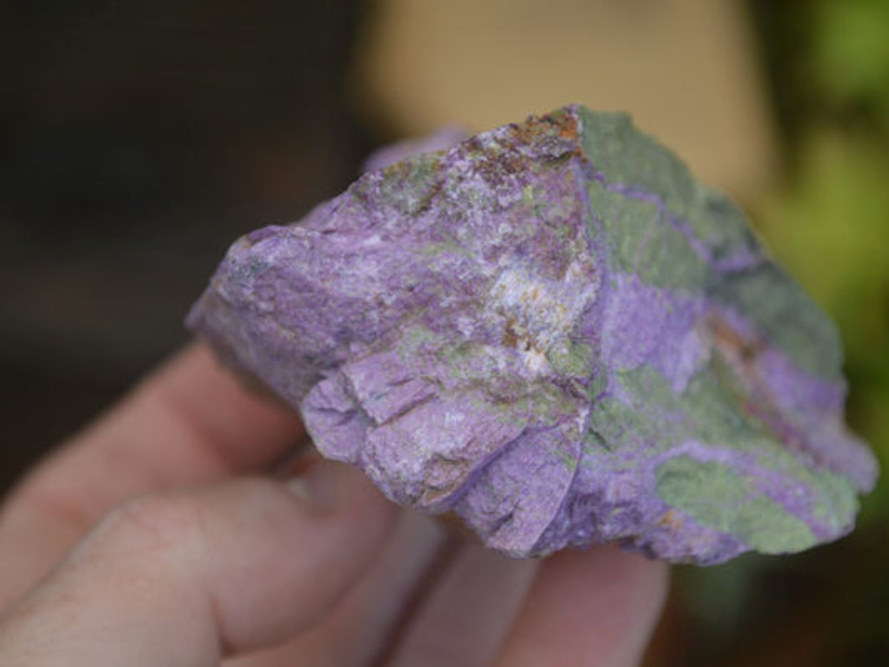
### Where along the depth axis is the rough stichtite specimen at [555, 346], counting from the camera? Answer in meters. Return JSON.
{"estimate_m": 0.169}

